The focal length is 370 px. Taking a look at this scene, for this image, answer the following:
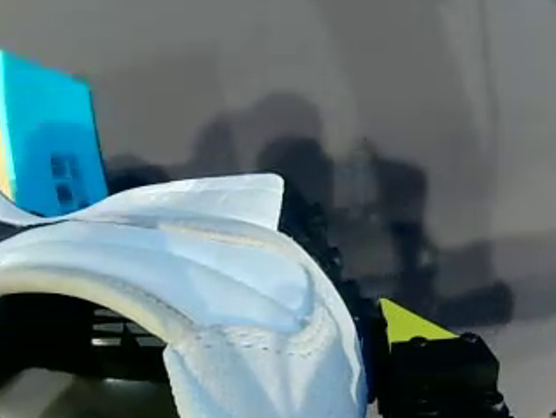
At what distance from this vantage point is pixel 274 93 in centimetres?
33.8

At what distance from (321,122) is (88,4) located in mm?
296

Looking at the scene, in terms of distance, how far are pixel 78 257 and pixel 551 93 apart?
0.454 m

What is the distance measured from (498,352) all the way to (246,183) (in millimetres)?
410

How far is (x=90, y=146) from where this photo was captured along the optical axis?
33.6 centimetres

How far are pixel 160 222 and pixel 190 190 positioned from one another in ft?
0.094

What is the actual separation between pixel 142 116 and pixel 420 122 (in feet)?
0.903

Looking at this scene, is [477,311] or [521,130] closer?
[521,130]

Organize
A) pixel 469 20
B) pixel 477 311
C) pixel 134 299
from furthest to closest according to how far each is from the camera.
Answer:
pixel 477 311 > pixel 469 20 > pixel 134 299

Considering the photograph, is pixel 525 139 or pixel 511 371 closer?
pixel 525 139

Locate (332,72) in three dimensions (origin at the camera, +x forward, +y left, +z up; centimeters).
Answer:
(33.3, -4.9, 12.9)

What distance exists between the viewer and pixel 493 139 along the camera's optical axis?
13.17 inches

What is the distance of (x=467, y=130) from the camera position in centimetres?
33.5

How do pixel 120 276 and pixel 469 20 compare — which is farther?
pixel 469 20

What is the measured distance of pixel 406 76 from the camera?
0.330 meters

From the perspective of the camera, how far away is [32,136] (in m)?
0.242

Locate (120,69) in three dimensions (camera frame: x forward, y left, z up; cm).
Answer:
(33.9, 16.9, 13.5)

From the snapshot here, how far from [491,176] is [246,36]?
29.0 centimetres

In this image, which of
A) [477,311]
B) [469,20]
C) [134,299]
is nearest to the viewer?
[134,299]

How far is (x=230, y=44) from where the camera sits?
333 mm

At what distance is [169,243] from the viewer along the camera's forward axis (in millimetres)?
85

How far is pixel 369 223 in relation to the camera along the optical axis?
0.351 m

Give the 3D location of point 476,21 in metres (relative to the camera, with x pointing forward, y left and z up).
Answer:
(0.317, -0.207, 0.198)
